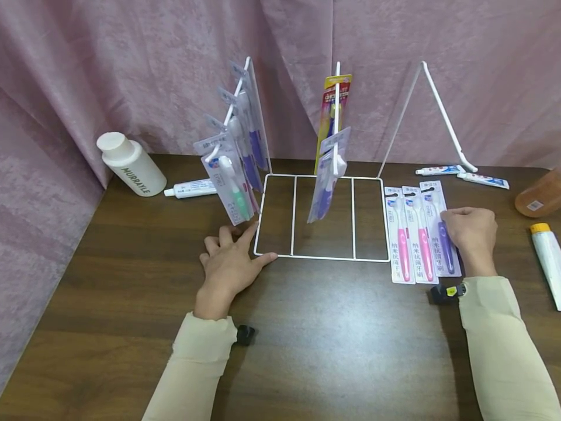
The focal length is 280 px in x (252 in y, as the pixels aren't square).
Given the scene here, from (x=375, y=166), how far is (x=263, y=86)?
0.313 m

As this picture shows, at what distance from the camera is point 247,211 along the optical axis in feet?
1.492

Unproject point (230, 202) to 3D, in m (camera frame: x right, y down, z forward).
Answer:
(-0.073, -0.012, 0.419)

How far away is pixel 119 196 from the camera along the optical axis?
2.079ft

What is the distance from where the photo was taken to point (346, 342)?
0.448 m

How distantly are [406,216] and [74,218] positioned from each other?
66.5 centimetres

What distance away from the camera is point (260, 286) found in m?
0.513

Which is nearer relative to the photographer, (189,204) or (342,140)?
(342,140)

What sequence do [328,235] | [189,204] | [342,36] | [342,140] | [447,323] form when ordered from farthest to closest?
1. [189,204]
2. [328,235]
3. [447,323]
4. [342,36]
5. [342,140]

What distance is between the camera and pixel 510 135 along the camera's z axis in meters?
0.533

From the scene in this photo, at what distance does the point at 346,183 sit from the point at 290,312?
316 mm

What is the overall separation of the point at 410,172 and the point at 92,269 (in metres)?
0.690

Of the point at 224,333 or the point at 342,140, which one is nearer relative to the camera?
the point at 342,140

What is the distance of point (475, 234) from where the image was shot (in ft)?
1.408

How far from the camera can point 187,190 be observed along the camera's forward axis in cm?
60.5

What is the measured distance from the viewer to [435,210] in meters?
0.554

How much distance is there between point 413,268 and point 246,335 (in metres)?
0.316

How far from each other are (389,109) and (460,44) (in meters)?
0.141

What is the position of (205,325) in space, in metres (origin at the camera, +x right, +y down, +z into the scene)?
(-0.100, 0.171, 0.386)

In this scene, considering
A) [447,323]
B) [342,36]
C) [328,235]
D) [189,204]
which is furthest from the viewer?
[189,204]

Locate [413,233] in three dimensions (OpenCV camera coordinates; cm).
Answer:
(26.0, 4.9, 53.7)

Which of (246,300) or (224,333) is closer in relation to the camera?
(224,333)

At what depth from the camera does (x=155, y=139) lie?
645 mm
